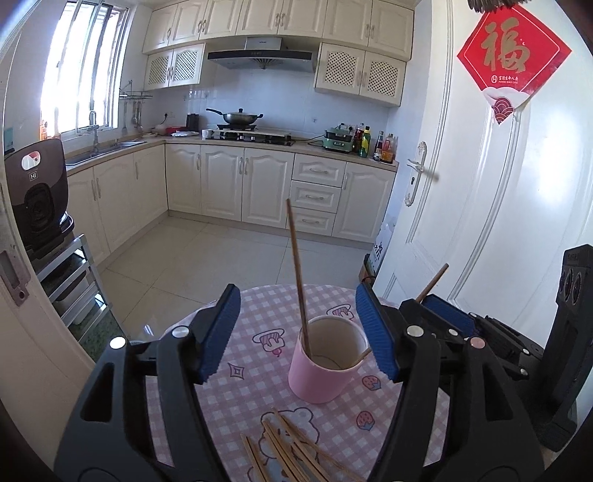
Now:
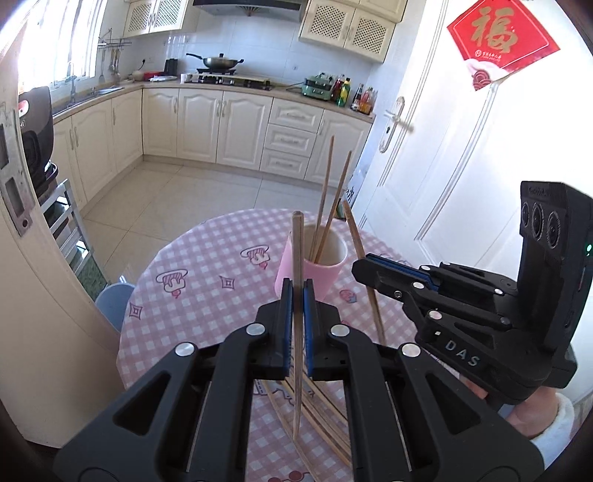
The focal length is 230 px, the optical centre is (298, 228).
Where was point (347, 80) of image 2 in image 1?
[367, 128]
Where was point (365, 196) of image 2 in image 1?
[394, 254]
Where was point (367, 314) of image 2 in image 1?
[392, 400]
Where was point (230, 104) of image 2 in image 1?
[252, 161]
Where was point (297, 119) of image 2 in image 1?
[320, 175]
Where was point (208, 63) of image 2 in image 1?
[228, 119]
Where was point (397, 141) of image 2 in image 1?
[422, 192]
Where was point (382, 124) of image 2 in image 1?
[406, 174]
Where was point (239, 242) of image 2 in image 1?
[252, 325]
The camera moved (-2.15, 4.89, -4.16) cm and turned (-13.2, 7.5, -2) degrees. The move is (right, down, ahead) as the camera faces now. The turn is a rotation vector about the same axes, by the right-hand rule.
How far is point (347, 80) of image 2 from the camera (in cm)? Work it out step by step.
In image 1: (367, 128)
Lens distortion: too large to triangulate
Depth ≈ 161.5 cm
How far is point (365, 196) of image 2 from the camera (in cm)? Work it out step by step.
In image 1: (394, 254)
Lens distortion: too large to triangulate
Depth ≈ 96.6 cm
